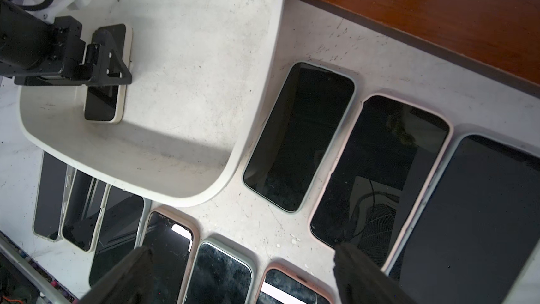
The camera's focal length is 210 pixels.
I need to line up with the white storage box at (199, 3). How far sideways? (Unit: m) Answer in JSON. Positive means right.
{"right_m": -0.062}

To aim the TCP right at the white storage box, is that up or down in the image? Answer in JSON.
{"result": "up"}

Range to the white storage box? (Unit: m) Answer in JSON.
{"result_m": 0.303}

